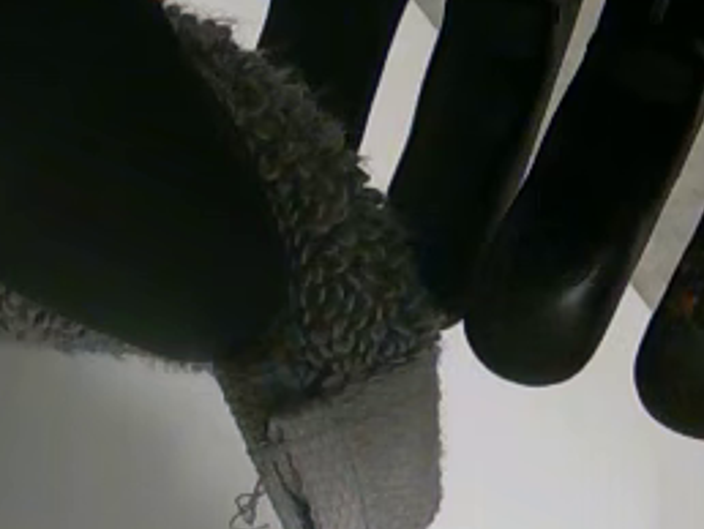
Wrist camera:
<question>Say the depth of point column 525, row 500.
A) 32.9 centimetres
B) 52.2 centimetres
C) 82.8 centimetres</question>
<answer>A)</answer>
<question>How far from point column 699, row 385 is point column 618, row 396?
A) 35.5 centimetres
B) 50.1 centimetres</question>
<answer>A)</answer>
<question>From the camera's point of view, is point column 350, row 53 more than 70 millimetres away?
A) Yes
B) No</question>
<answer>A)</answer>
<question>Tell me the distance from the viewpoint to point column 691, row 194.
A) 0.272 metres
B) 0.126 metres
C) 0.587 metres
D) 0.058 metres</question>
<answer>C)</answer>
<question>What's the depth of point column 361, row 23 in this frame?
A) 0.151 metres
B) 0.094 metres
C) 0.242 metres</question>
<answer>A)</answer>
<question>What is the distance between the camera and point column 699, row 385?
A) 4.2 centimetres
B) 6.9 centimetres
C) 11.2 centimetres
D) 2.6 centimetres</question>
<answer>C)</answer>
